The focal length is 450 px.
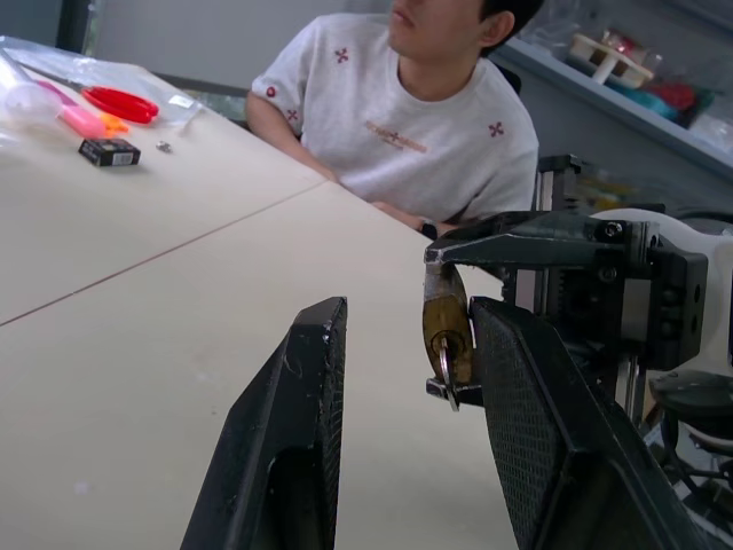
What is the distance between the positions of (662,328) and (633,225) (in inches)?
1.26

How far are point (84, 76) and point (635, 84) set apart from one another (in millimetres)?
1489

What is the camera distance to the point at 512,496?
0.250 feet

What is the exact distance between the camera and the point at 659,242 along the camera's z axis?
13.8cm

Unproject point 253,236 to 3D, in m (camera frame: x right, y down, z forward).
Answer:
(-0.111, -0.042, 0.451)

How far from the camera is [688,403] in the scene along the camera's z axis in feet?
0.791

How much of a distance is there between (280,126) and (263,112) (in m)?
0.045

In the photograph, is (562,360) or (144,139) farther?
(144,139)

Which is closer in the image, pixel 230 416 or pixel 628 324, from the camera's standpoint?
pixel 230 416

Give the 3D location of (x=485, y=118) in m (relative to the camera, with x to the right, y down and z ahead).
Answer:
(0.211, -0.282, 0.788)

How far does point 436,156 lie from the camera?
0.806 meters

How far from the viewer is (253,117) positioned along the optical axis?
2.905ft

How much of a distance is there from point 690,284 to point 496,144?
72.8 centimetres

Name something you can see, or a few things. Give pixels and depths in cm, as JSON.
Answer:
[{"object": "key", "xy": [447, 370], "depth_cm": 10.3}]

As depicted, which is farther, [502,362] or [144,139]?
[144,139]

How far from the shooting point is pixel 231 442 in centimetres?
6.6

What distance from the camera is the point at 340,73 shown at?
0.804m

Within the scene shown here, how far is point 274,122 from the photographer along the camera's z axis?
873mm
